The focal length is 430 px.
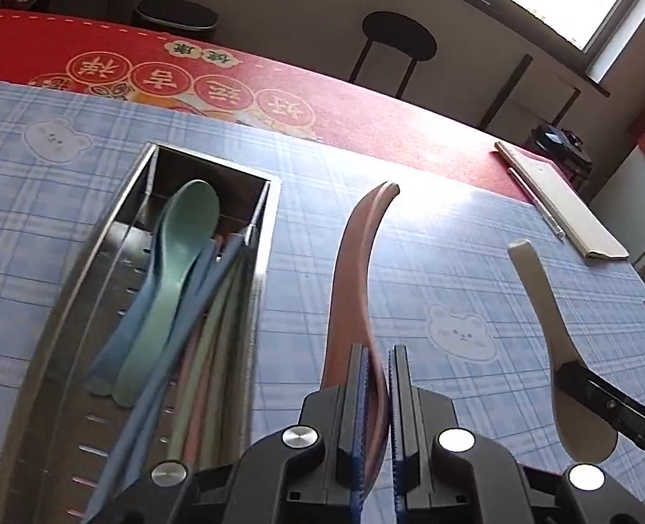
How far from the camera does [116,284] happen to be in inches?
8.88

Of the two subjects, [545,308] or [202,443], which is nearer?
[202,443]

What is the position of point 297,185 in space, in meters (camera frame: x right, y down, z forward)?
(-0.022, -0.065, 0.362)

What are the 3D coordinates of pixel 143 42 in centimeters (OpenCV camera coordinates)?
(-23.0, -26.6, 44.4)

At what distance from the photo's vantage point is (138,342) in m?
0.188

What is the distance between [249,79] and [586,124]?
5.751ft

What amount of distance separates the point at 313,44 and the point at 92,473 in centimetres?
129.1

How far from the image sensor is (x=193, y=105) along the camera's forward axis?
0.389 m

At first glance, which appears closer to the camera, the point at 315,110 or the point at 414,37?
the point at 315,110

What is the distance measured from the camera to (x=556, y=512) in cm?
6.0

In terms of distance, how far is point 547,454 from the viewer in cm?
25.4

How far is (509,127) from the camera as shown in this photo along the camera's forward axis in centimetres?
156.2

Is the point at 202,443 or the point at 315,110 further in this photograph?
the point at 315,110

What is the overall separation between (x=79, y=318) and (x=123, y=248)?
2.73 inches

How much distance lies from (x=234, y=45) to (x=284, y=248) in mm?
1085

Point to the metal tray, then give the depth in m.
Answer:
(55,326), 0.155 m

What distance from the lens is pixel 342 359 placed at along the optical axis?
13.0cm

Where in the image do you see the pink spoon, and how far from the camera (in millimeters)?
[355,271], 145 millimeters

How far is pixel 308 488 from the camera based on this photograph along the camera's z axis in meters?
0.073
